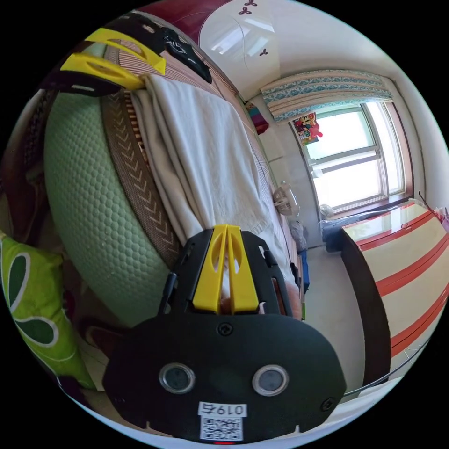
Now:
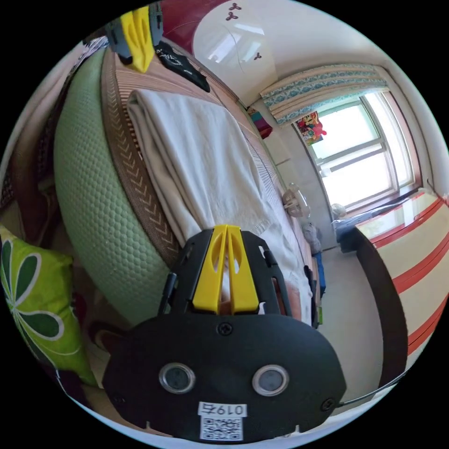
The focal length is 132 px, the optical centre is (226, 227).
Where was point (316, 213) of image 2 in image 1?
[304, 212]
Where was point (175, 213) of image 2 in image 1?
[176, 213]
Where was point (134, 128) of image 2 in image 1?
[136, 116]
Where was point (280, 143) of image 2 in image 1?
[275, 140]
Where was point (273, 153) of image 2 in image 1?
[267, 150]
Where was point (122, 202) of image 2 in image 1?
[119, 199]
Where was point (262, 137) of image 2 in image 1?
[258, 133]
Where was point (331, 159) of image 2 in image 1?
[324, 161]
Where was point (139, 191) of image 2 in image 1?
[138, 187]
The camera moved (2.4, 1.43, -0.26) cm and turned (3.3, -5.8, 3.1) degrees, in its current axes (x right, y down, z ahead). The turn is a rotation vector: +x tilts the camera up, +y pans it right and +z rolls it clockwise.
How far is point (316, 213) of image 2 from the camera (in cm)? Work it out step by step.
Match in image 1: (304, 212)
Lens distortion: too large to triangulate
Depth by eye: about 217.7 cm
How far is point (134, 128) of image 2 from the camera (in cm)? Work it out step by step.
Match in image 1: (136, 116)
Lens distortion: too large to triangulate
Depth by eye: about 16.0 cm
